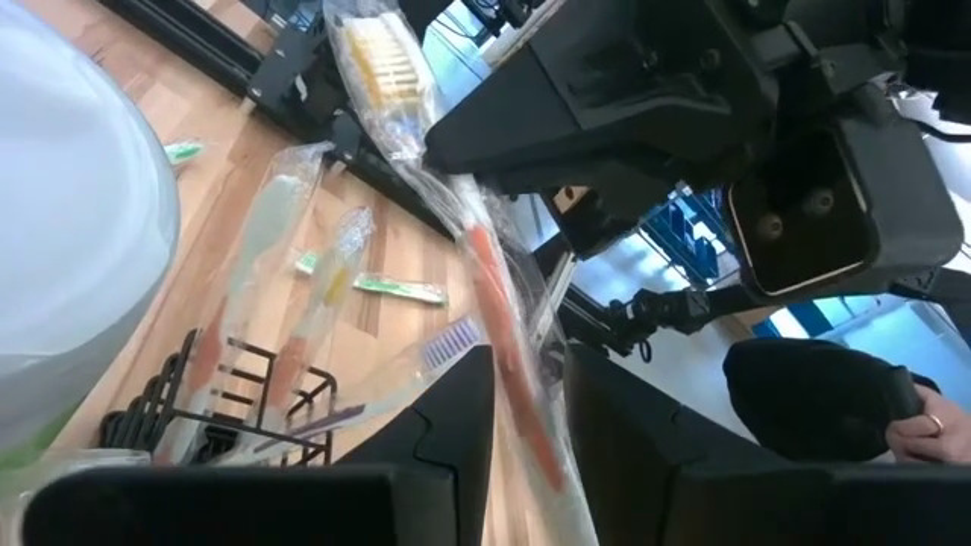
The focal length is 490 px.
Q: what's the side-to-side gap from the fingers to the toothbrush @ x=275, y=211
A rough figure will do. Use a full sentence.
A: Measured sideways from the fingers, the position of the toothbrush @ x=275, y=211 is 9 cm to the left.
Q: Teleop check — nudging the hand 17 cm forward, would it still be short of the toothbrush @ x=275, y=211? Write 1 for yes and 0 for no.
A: 0
